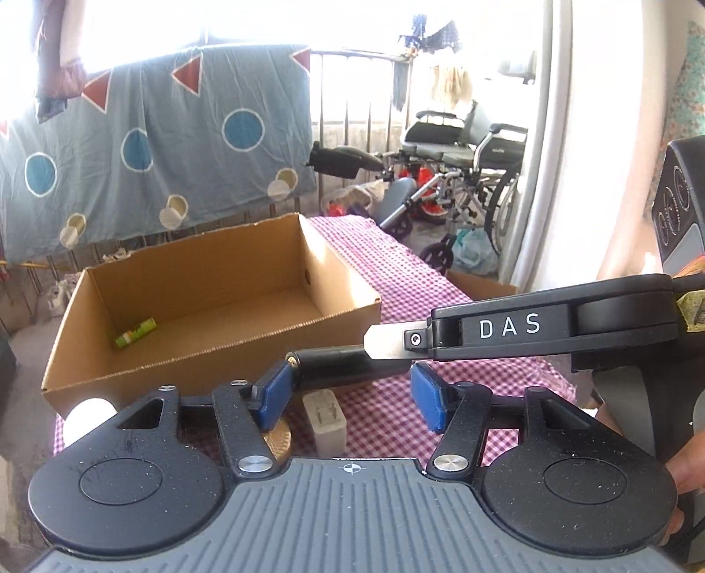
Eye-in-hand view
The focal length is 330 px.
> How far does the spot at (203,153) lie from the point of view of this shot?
The estimated depth of the spot at (203,153) from the camera is 130 centimeters.
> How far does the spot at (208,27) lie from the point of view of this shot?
The estimated depth of the spot at (208,27) from the camera is 114 centimeters.
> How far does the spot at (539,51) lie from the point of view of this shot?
The estimated depth of the spot at (539,51) from the camera is 76 centimeters.
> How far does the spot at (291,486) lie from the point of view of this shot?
The estimated depth of the spot at (291,486) from the camera is 6 centimeters.
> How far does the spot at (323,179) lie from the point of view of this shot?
The estimated depth of the spot at (323,179) from the camera is 172 centimeters.
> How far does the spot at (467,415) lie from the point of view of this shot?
The estimated depth of the spot at (467,415) from the camera is 8 centimeters.
